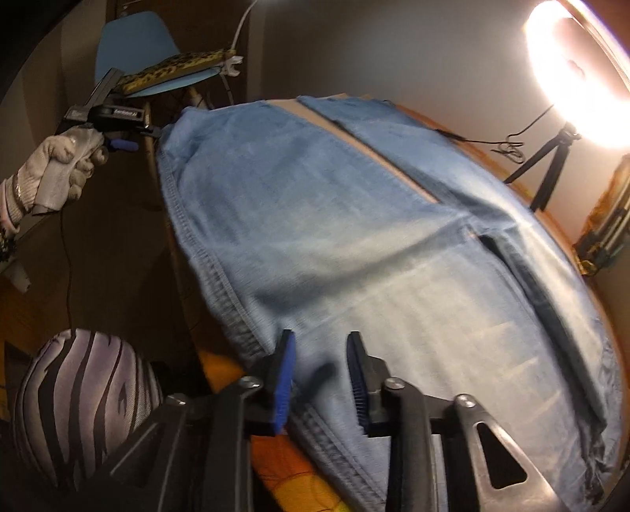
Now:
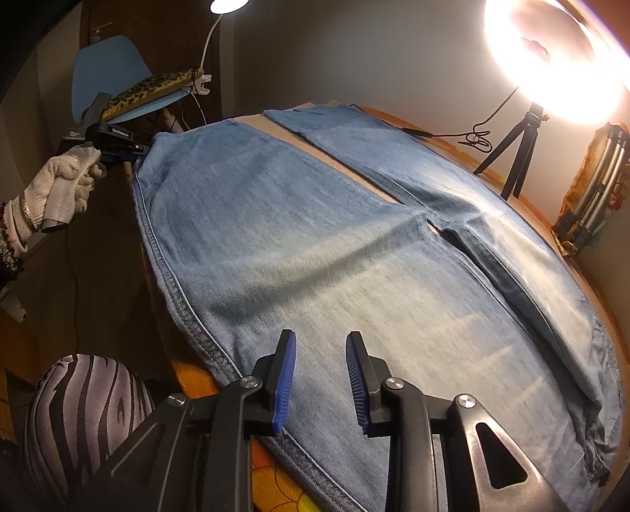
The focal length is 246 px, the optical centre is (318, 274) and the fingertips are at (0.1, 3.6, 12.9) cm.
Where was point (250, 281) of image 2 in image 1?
[304, 267]
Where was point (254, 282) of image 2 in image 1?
[308, 270]
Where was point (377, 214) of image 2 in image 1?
[423, 212]
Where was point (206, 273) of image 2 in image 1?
[250, 255]
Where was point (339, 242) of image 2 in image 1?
[392, 236]
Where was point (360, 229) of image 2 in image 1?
[411, 224]
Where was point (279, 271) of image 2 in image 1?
[336, 260]
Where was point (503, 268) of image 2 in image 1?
[534, 279]
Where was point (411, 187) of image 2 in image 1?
[451, 189]
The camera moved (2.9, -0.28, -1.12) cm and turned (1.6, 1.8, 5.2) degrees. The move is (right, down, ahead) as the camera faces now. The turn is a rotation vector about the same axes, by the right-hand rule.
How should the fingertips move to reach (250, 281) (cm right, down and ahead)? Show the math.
Same point in image 1: (304, 267)
Lens distortion: small
With the camera's turn undone = (304, 267) rotated by (-1.6, -1.8, -5.2) degrees = (296, 276)
Disparity in x = 296 - 250 = 46 px
Pixels from centre = 296 - 318 = -22 px
Depth = (focal length * move right - pixels from centre * move ahead) / disparity = (246 * 2.9 - (-22) * (-1.12)) / 46 = (713.4 - 24.64) / 46 = 688.76 / 46 = 15.0 cm
Right of the camera: about -4.3 cm
Down from the camera: about 0.4 cm
From the fingertips = (right, down, depth) - fingertips = (-4.3, 0.4, 15.0) - (0.1, 3.6, 12.9) = (-4.4, -3.2, 2.1) cm
Between the fingers? no
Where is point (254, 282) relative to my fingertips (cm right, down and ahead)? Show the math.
Same point in image 1: (308, 270)
Lens distortion: small
With the camera's turn undone = (308, 270) rotated by (-1.6, -1.8, -5.2) degrees = (300, 278)
Disparity in x = 300 - 254 = 46 px
Pixels from centre = 300 - 318 = -18 px
Depth = (focal length * move right - pixels from centre * move ahead) / disparity = (246 * 2.9 - (-18) * (-1.12)) / 46 = (713.4 - 20.16) / 46 = 693.24 / 46 = 15.1 cm
Right of the camera: about -4.1 cm
Down from the camera: about 0.6 cm
From the fingertips = (right, down, depth) - fingertips = (-4.1, 0.6, 15.1) - (0.1, 3.6, 12.9) = (-4.2, -3.0, 2.2) cm
Between the fingers? no
